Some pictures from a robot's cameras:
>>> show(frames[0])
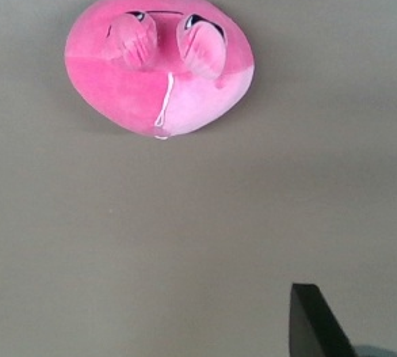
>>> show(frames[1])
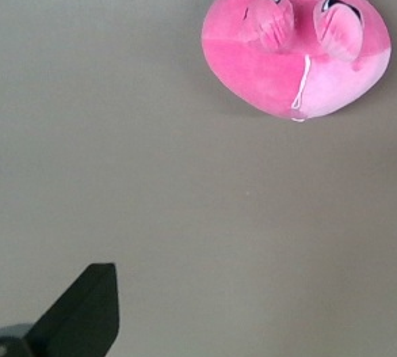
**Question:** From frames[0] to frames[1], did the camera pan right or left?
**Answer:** Left

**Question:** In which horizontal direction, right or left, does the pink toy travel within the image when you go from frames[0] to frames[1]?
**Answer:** Right

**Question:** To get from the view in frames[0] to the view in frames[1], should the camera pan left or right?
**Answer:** Left

